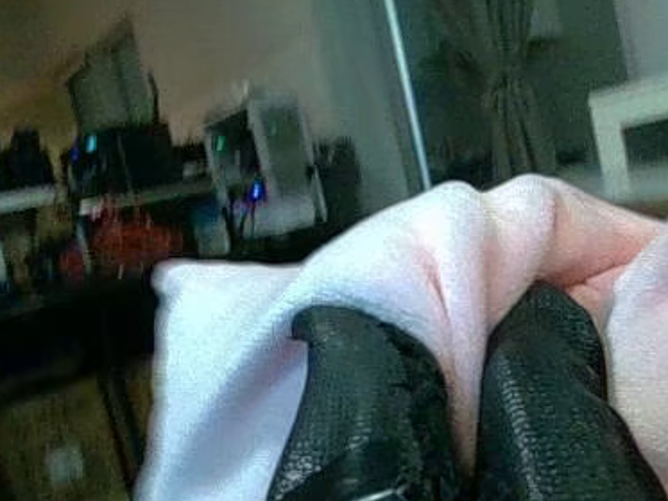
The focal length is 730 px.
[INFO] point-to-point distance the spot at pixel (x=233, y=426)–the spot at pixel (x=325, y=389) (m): 0.039
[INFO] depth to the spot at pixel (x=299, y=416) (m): 0.068
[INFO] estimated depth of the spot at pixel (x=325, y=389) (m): 0.068
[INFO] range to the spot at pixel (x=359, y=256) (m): 0.090
